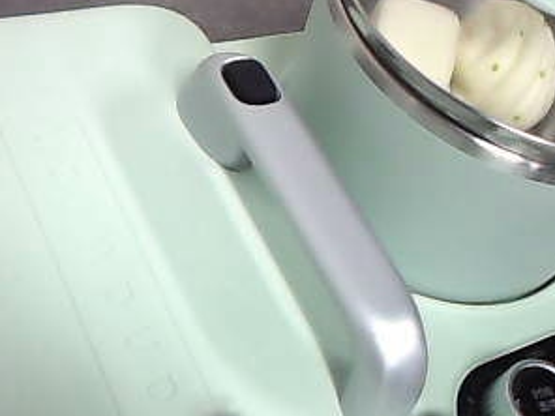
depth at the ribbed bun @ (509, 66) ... 13.3 inches
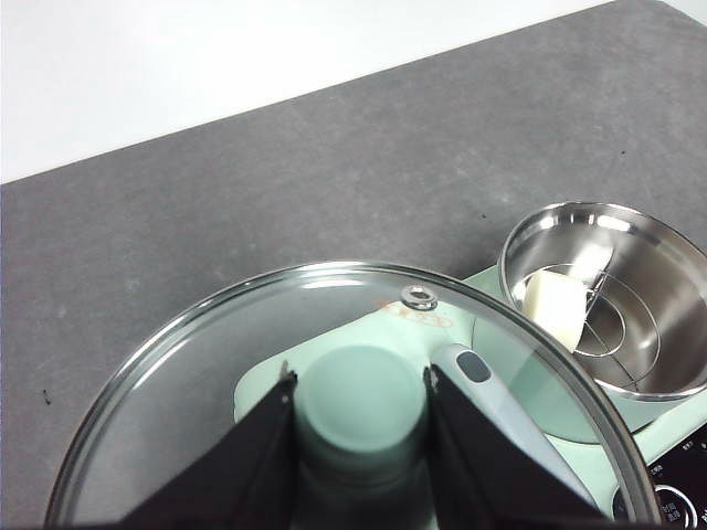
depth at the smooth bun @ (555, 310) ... 13.5 inches
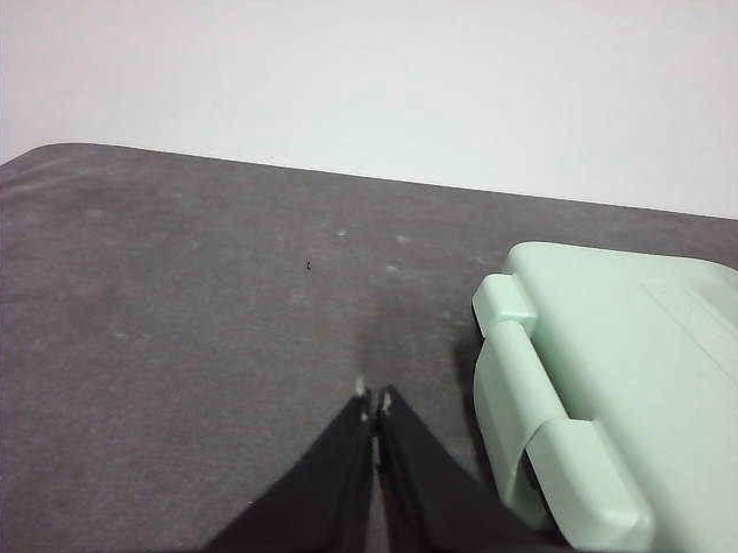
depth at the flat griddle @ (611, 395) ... 8.7 inches
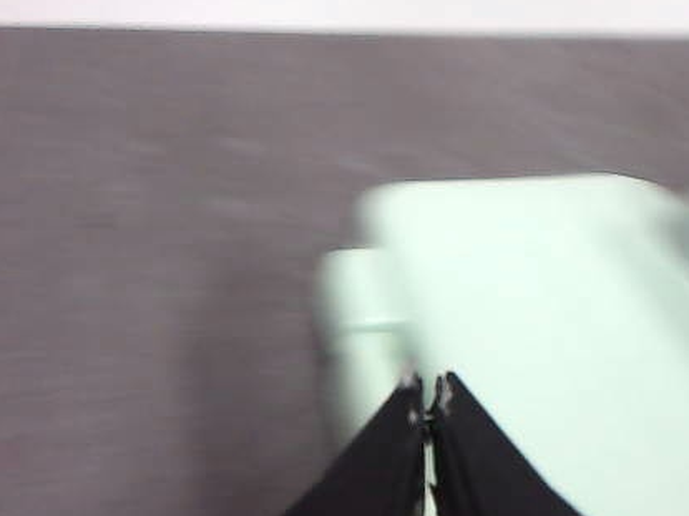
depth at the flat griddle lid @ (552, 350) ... 11.3 inches
